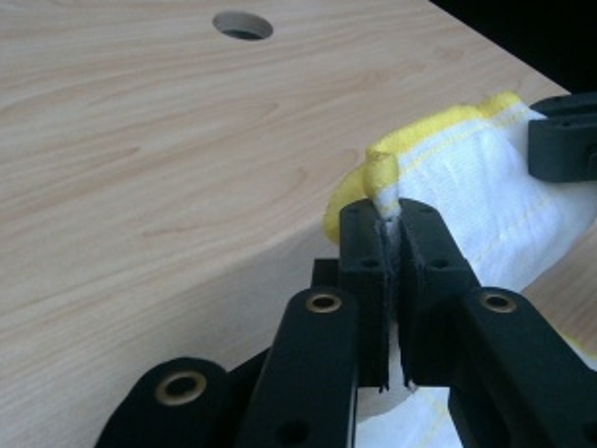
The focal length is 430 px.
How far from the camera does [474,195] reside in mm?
121

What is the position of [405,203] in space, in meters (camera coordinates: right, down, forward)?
(0.026, -0.005, 0.099)

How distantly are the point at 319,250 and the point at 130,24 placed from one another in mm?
242

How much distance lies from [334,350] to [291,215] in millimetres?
177

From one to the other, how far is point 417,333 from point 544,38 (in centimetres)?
55.3

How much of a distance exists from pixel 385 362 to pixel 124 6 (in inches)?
14.50

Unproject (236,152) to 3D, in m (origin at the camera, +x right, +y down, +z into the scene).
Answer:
(-0.037, -0.043, 0.262)

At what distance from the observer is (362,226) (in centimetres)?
9.2

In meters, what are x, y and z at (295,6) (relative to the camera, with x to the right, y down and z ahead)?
(-0.002, -0.207, 0.407)

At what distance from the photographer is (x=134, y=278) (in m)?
0.199

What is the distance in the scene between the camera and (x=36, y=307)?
185 mm

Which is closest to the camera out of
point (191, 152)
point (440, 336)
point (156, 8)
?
point (440, 336)

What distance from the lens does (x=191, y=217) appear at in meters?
0.226

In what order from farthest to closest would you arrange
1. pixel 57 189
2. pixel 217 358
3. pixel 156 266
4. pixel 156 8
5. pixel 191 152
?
pixel 156 8, pixel 191 152, pixel 57 189, pixel 156 266, pixel 217 358

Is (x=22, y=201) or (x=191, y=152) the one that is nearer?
(x=22, y=201)

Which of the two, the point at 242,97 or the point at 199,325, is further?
the point at 242,97

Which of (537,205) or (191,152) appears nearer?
(537,205)

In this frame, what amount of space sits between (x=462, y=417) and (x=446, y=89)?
338mm

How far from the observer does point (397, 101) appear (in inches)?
13.04

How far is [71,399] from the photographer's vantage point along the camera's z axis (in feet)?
0.539

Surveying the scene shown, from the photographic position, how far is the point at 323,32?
38.4 centimetres

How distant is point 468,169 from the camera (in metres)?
0.121

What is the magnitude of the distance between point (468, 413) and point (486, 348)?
0.058 feet
